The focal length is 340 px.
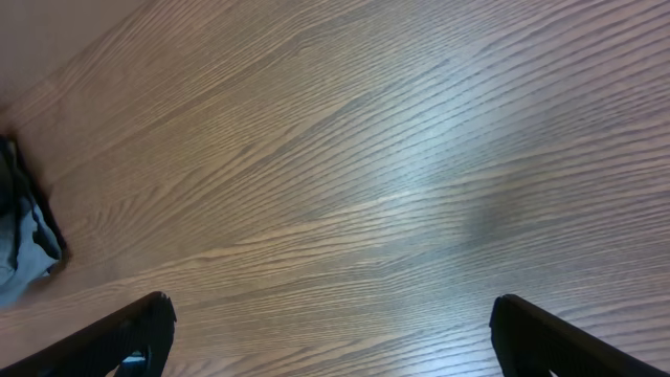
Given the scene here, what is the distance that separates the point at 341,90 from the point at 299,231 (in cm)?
18.6

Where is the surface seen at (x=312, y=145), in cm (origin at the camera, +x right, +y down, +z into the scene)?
(-2.4, -5.2, 42.4)

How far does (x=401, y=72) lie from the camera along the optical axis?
1.235 feet

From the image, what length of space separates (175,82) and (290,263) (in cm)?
31.0

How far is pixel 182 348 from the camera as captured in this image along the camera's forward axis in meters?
0.54

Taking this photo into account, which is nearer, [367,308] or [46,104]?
[367,308]

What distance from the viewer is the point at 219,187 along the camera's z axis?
0.48m

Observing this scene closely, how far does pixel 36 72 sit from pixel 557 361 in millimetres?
819

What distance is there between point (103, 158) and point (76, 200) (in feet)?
0.35

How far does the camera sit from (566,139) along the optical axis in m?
0.33

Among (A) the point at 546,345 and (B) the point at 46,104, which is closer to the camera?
(A) the point at 546,345

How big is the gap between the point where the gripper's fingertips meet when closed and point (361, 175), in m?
0.32

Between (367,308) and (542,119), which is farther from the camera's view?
(367,308)

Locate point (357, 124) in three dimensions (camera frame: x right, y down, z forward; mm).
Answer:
(30, -74, 401)

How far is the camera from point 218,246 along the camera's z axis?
496mm

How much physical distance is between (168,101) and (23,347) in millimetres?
654

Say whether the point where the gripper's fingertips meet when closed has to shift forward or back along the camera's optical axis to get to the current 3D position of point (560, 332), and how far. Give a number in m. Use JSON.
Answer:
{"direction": "back", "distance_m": 0.027}

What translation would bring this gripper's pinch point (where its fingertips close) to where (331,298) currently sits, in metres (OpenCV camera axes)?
(-0.001, 0.110, 0.343)

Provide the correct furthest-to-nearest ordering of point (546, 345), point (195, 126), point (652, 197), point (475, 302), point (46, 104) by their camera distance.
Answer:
point (46, 104), point (195, 126), point (475, 302), point (652, 197), point (546, 345)

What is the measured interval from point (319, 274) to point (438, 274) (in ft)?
0.48

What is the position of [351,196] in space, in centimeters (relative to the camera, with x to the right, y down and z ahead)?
(2.3, 1.1, 41.3)

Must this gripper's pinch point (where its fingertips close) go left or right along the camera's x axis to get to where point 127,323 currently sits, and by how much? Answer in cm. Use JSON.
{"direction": "left", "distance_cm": 4.5}

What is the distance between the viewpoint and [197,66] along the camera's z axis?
0.47m

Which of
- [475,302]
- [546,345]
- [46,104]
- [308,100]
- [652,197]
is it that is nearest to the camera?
[546,345]

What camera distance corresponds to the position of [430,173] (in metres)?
0.38

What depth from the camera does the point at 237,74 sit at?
17.85 inches

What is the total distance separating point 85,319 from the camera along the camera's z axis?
0.63m
